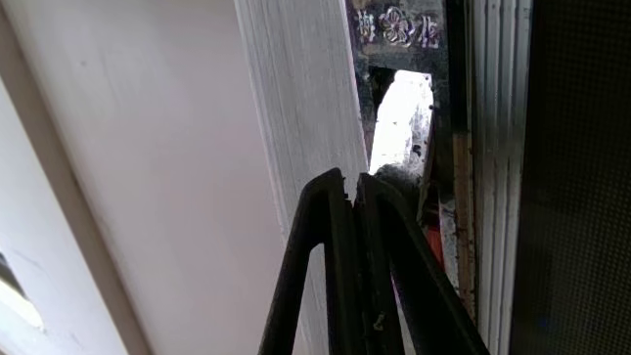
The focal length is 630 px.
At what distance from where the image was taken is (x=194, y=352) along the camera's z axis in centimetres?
91.3

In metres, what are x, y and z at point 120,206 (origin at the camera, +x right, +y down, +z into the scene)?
(-0.250, 0.038, 0.806)

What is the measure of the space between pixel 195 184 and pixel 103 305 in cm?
44.3

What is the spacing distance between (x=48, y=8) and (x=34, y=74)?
0.451 ft

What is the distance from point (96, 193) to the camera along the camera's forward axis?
83.9 cm

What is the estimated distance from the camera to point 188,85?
55.5 centimetres

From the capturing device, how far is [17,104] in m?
0.784

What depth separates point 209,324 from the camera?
0.814 meters

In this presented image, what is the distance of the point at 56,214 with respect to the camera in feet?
2.907

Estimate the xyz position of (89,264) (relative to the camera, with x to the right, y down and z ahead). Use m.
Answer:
(-0.335, 0.129, 0.926)

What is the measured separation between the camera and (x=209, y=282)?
74.7 cm

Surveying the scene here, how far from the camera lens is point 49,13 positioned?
65.9cm

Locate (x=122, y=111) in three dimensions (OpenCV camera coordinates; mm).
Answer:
(-203, -69, 667)

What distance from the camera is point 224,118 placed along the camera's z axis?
55.0 cm
